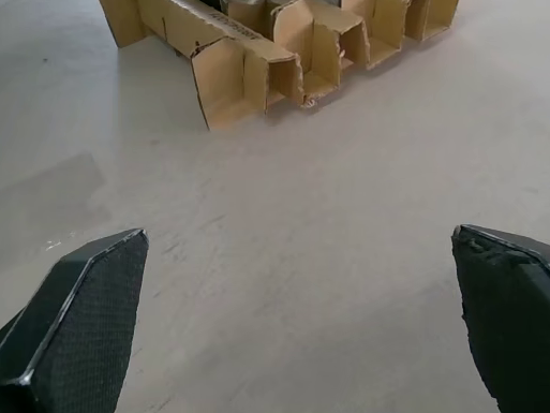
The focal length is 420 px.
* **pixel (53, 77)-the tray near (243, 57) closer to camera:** The tray near (243, 57).
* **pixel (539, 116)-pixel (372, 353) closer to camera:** Pixel (372, 353).
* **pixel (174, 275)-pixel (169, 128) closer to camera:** Pixel (174, 275).
